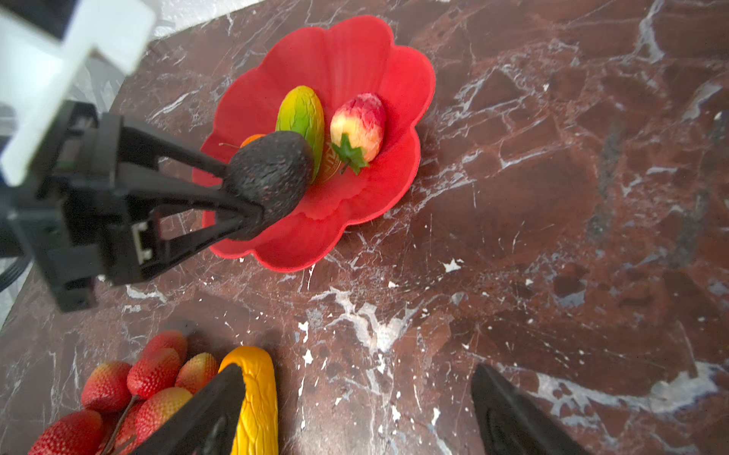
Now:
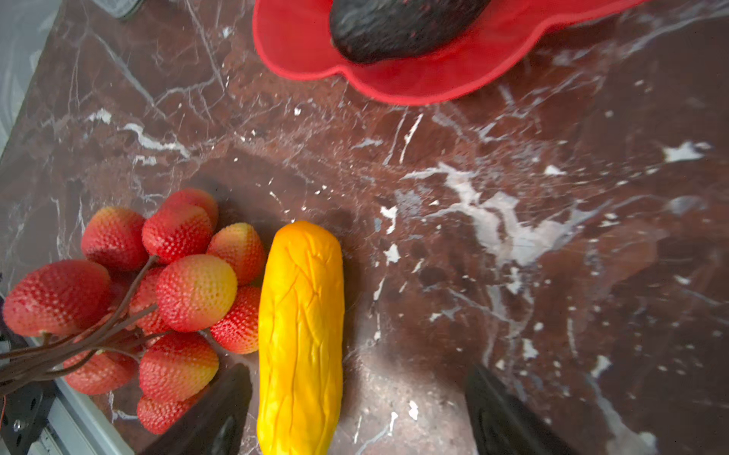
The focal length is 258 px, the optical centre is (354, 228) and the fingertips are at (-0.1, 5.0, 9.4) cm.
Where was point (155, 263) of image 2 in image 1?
[136, 401]
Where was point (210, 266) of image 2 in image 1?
[175, 396]
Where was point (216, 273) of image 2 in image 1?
[179, 401]
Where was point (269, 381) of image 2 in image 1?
out of view
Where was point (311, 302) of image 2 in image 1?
[245, 410]
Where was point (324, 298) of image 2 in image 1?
[256, 403]
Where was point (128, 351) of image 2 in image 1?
out of view
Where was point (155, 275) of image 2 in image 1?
[135, 411]
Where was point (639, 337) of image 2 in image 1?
[452, 390]
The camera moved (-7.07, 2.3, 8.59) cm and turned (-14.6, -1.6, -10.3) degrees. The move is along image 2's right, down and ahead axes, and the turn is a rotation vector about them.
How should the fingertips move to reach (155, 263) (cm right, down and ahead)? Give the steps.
In image 1: (136, 401)
Lens distortion: small, but non-square pixels can throw off triangulation
Estimated depth ≈ 15.9 cm
Right of the camera ≈ -12.3 cm
Down from the camera ≈ 2.0 cm
From the fingertips = (right, down, depth) - fingertips = (-12.3, 2.0, 15.9) - (-0.1, 5.0, 9.4) = (-12.2, -3.0, 6.5) cm
If I closed now, would that point be between the fingertips? no
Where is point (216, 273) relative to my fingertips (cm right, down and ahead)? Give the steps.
In image 1: (179, 401)
Lens distortion: small
With the camera's turn undone = (179, 401) rotated by (14.6, 1.6, 10.3) degrees = (188, 289)
Shift in x = 188 - 216 = -28 px
Pixels from centre = 188 - 354 = -166 px
Depth = (focal length · move right - pixels from centre · move ahead) / shift = (258 · (-7.07) - (-166) · 8.59) / (-28) = (-1824.06 - (-1425.94)) / (-28) = -398.12 / (-28) = 14.2 cm
Right of the camera = (x - centre x) · depth / focal length = (216 - 354) · 14.2 / 258 = -7.6 cm
Down from the camera = (y - centre y) · depth / focal length = (273 - 228) · 14.2 / 258 = 2.5 cm
From the fingertips = (right, down, depth) - fingertips = (-7.6, 2.5, 14.2) - (-0.1, 5.0, 9.4) = (-7.5, -2.5, 4.8) cm
If I closed now, would that point be between the fingertips? no
